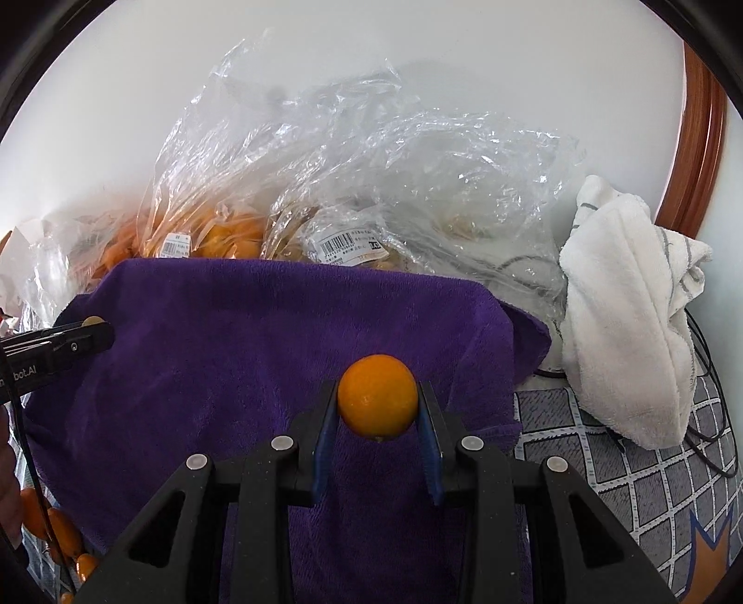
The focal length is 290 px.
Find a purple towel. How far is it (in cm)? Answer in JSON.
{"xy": [223, 349], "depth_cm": 17.2}
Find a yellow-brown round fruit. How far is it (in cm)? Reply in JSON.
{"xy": [377, 390], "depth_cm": 9.7}
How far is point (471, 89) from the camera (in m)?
0.207
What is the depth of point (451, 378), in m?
0.153
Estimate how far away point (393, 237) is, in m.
0.198
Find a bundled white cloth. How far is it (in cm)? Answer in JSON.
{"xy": [615, 282], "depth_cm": 13.4}
